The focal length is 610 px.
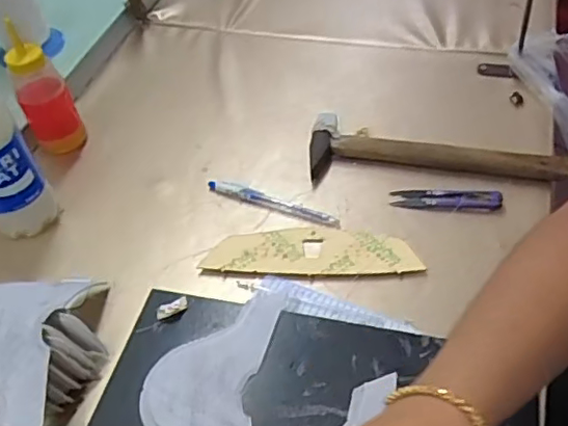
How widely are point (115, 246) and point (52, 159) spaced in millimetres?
147

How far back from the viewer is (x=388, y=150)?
0.592 metres

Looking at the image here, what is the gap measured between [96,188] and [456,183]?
1.168 feet

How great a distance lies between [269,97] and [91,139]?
0.663 ft

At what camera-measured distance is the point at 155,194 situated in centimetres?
60.8

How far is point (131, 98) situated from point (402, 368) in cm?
45.6

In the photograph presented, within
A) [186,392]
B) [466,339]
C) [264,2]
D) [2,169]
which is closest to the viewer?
[466,339]

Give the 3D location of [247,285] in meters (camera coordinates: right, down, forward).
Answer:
(-0.031, 0.062, 0.521)

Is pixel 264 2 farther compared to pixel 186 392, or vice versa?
pixel 264 2

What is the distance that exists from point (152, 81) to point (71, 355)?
1.244 feet

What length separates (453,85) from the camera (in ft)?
2.216

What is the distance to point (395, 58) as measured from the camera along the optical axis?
0.724 m

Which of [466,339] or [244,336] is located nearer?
[466,339]

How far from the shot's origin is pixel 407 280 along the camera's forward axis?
0.508 m

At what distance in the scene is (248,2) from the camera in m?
0.856

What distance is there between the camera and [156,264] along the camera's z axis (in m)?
0.547

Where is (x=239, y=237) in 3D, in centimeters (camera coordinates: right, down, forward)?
(-4.0, 2.2, 55.1)

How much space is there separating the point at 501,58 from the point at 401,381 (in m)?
0.430

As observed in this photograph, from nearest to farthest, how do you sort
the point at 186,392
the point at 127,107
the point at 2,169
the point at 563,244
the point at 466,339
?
1. the point at 466,339
2. the point at 563,244
3. the point at 186,392
4. the point at 2,169
5. the point at 127,107

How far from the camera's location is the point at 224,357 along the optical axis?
1.484 ft

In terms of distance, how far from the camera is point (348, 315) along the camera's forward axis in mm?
495

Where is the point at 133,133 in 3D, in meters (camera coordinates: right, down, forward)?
(-0.165, -0.087, 0.671)

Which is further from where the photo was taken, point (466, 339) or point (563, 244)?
point (563, 244)
